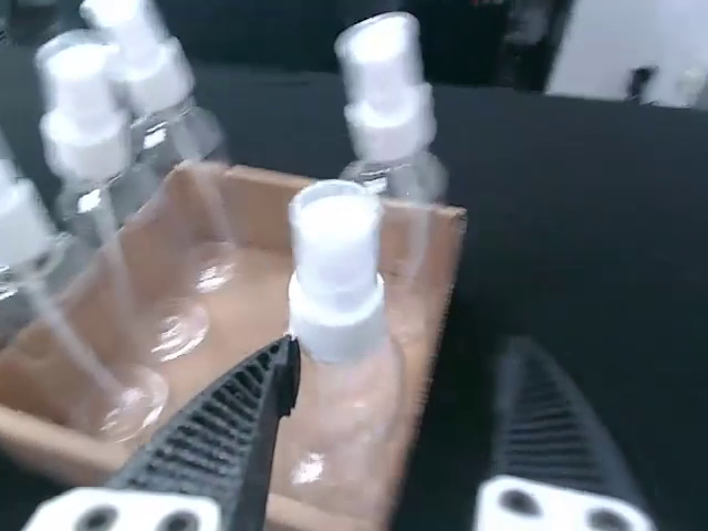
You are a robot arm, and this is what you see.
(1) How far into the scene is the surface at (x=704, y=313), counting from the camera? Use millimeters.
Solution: About 243 millimeters.
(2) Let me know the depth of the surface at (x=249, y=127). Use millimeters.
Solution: About 360 millimeters.
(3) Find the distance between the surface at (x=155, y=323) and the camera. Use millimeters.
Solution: About 255 millimeters.
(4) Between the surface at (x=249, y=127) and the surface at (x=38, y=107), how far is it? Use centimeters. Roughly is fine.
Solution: About 18 centimeters.
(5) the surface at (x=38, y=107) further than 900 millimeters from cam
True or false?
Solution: False.
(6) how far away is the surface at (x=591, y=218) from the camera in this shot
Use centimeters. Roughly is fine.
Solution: About 29 centimeters.
